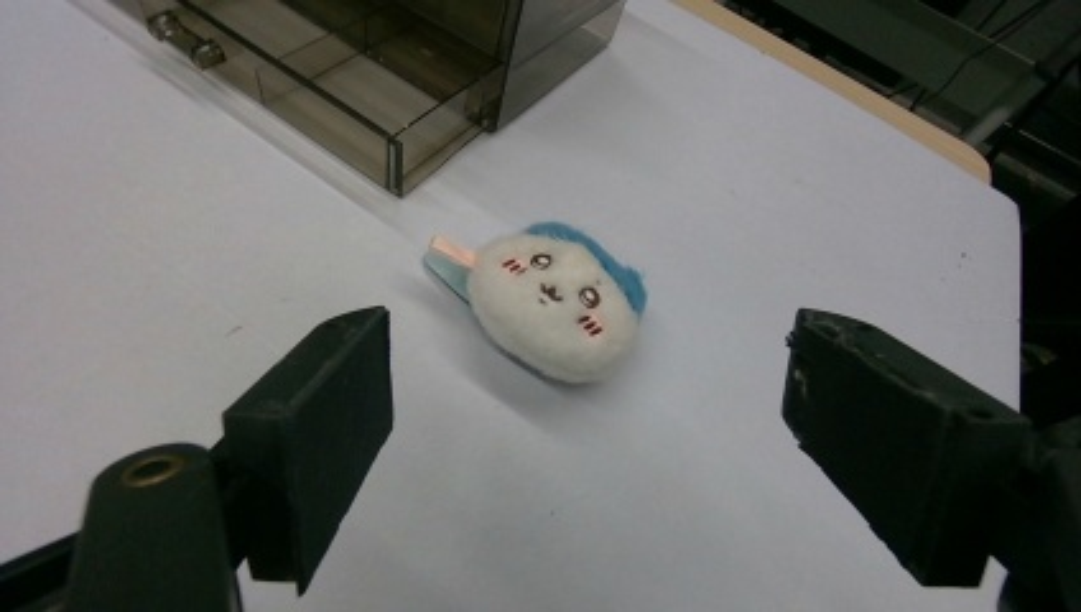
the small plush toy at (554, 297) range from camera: 18.3 centimetres.
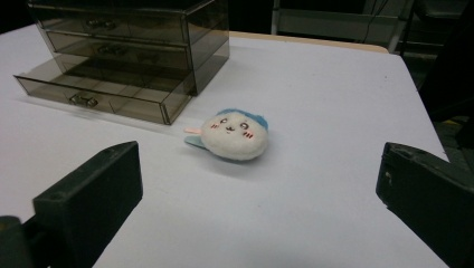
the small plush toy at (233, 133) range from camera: 21.5 centimetres.
